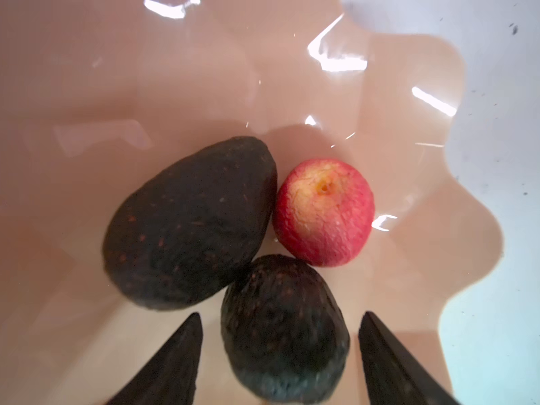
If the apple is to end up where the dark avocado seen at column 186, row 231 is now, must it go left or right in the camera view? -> left
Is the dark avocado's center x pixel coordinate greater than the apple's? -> no
